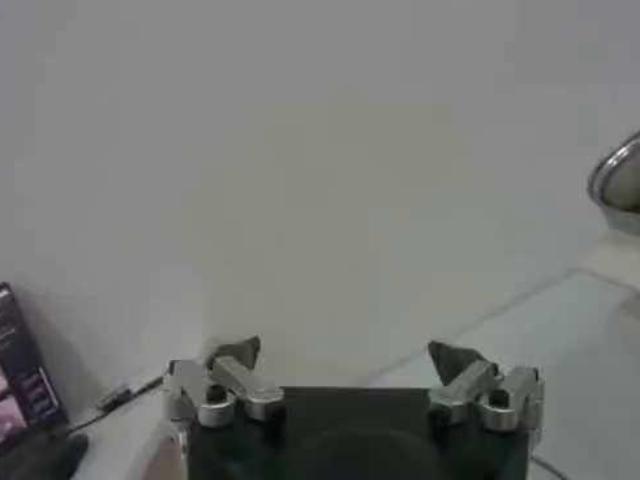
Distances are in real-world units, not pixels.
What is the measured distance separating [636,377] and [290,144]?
0.513m

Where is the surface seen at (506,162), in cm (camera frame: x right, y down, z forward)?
(27.8, -11.5, 63.6)

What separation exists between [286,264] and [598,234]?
49.1 cm

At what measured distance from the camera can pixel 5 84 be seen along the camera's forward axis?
0.625 metres

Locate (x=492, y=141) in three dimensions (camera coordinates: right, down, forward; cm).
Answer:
(25.4, -14.5, 62.9)

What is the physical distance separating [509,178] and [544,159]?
57mm

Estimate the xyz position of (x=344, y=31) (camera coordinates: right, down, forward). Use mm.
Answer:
(35, -289, 595)

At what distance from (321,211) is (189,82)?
266 mm

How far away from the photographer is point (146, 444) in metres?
0.460

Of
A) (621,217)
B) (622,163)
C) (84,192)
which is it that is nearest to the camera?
(621,217)

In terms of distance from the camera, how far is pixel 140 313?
709 mm

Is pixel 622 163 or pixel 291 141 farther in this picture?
pixel 291 141

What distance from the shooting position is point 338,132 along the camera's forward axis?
0.630 meters

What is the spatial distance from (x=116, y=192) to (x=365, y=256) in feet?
1.299

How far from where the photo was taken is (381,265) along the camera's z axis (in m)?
0.679

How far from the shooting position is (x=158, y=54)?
0.609 m

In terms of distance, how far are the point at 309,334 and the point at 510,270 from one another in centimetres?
33.8

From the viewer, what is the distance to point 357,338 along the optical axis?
70.9cm

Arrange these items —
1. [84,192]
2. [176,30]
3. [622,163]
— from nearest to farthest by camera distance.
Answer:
1. [622,163]
2. [176,30]
3. [84,192]

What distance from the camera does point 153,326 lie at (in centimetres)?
71.4

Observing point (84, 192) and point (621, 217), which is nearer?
point (621, 217)

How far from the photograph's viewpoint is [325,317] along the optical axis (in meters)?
0.702

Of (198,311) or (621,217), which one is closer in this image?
(621,217)
